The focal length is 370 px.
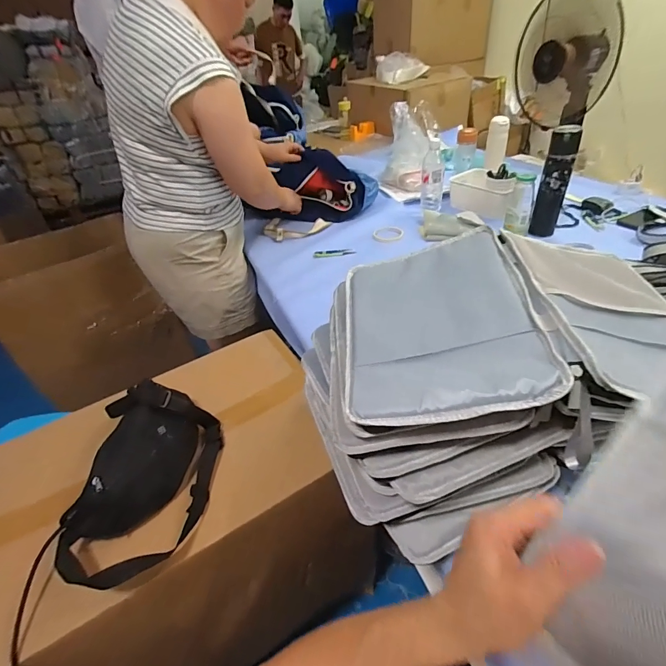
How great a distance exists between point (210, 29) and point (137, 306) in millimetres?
1004

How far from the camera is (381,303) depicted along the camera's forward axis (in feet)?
1.619

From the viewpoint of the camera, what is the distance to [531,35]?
142.5 cm

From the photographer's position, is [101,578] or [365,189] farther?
[365,189]

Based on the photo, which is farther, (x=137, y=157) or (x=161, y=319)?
(x=161, y=319)

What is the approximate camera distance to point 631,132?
1.924 m

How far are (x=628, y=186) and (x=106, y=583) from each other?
5.383 feet

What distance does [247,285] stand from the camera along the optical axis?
1133mm

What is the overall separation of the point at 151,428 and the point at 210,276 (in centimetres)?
56.8

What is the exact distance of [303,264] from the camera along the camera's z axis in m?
1.055

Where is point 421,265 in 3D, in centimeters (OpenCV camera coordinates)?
(12.3, -9.4, 52.2)

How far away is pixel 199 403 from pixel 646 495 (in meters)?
0.670

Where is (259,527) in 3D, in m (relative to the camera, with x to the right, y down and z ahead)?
(-0.113, 0.301, 0.568)

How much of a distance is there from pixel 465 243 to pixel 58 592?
0.718 meters

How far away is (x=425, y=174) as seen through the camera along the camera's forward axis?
1.157 meters

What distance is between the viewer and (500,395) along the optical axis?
0.351 m

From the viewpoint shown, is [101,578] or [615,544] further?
[101,578]

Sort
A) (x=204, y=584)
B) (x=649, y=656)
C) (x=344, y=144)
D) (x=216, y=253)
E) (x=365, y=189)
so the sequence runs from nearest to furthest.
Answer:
(x=649, y=656)
(x=204, y=584)
(x=216, y=253)
(x=365, y=189)
(x=344, y=144)

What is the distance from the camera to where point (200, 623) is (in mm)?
583

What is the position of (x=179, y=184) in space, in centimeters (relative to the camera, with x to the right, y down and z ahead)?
(-37.9, -36.7, 93.2)

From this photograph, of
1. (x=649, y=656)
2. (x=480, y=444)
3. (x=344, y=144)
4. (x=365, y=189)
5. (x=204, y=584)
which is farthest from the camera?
(x=344, y=144)

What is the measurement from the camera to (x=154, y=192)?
3.064ft

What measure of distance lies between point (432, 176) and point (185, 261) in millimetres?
768
